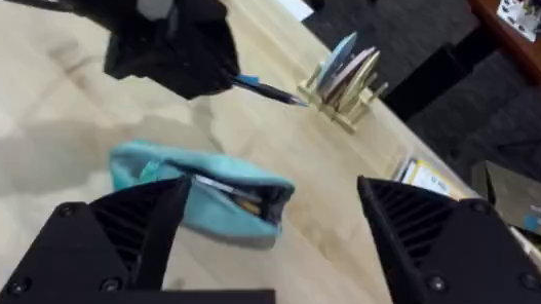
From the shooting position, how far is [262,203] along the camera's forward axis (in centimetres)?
50.7

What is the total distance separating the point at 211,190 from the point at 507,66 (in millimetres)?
2780

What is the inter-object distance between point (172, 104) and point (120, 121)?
7.9cm

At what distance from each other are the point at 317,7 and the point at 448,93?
0.923 meters

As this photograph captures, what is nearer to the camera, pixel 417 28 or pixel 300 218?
pixel 300 218

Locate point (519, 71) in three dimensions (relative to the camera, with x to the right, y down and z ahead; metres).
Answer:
(1.697, -0.550, 2.550)

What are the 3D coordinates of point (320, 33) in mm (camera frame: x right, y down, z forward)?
(279, -660, 2084)

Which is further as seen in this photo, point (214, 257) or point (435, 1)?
point (435, 1)

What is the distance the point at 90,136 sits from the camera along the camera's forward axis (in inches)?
19.78

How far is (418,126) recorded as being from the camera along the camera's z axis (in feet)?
6.648

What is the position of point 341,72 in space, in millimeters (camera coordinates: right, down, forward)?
(110, -124, 584)

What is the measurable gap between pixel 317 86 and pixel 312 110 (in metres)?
0.046

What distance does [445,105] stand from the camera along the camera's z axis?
2.174 meters

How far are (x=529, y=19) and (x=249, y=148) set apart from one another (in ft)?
3.943

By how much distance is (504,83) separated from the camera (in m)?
2.469

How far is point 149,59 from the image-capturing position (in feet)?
0.878

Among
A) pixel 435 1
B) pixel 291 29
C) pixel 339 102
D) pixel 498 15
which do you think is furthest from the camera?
pixel 435 1

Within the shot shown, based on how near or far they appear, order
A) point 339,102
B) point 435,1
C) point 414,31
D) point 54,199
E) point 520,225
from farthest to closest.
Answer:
point 435,1 > point 414,31 > point 520,225 > point 339,102 > point 54,199

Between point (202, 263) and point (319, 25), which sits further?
point (319, 25)

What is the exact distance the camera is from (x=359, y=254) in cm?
56.7

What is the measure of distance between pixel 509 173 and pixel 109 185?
6.664 ft

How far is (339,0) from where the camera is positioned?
2261 mm

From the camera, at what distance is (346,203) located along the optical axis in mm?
595
